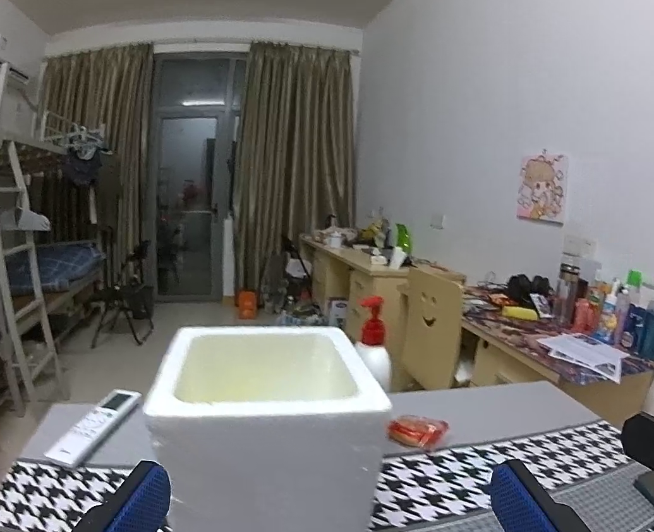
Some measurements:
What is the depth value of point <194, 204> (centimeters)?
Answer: approx. 378.8 cm
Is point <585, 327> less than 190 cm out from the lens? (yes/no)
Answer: yes
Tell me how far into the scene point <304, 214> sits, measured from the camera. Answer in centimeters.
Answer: approx. 388.1 cm
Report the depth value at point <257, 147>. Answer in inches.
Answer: approx. 144.7 in
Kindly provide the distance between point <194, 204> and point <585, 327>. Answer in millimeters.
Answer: approx. 3572 mm
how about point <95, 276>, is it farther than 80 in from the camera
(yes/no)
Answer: yes
